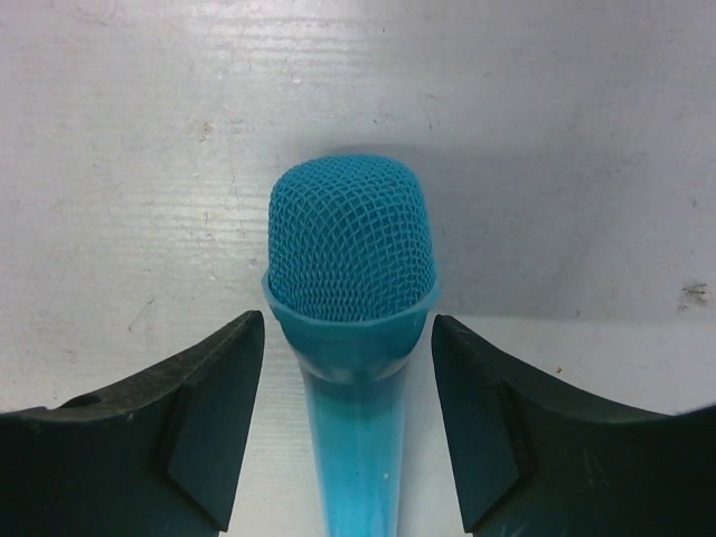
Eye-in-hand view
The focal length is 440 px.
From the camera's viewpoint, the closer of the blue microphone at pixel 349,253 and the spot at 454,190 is the blue microphone at pixel 349,253.
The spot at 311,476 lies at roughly 211 mm from the camera.
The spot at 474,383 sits 96 mm from the camera.
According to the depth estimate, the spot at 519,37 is 117 mm from the camera.
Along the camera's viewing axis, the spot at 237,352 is 113 mm out.
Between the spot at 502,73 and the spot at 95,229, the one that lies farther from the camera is the spot at 95,229.
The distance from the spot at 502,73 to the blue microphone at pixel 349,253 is 68 mm.
